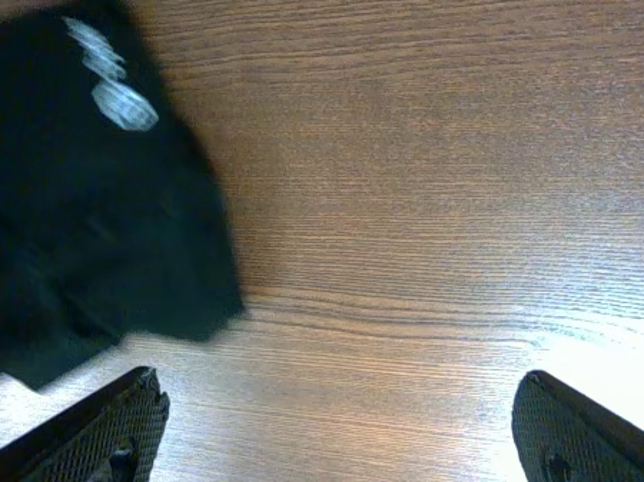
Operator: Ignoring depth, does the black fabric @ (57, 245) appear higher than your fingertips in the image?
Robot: yes
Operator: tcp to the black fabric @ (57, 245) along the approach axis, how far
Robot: 7.6 in
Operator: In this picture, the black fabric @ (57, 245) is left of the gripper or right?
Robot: left
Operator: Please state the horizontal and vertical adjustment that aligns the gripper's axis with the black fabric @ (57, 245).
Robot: left: 7.2 in; down: 2.6 in
